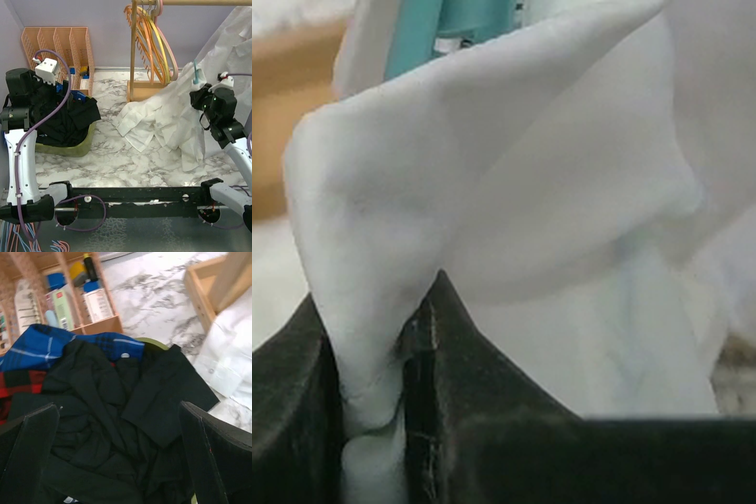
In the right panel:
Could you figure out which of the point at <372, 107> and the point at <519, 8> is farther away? point at <519, 8>
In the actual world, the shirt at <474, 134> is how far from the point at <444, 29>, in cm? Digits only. 4.0
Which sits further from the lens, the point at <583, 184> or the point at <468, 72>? point at <583, 184>
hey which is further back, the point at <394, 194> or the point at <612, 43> point at <612, 43>
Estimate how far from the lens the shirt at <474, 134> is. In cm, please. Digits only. 12.1
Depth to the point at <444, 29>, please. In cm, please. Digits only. 15.0
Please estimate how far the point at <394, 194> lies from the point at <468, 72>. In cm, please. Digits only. 2.1
